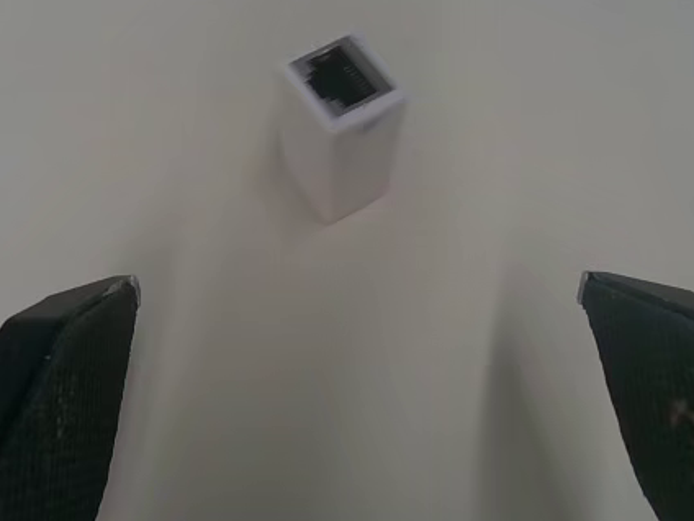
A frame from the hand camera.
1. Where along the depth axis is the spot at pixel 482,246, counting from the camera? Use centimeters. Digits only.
14
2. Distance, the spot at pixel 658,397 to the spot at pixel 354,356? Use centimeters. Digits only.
6
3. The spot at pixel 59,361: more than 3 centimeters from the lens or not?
yes
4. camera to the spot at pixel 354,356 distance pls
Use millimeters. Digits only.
128
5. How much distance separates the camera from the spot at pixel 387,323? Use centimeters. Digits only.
13
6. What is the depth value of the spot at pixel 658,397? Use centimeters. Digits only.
8
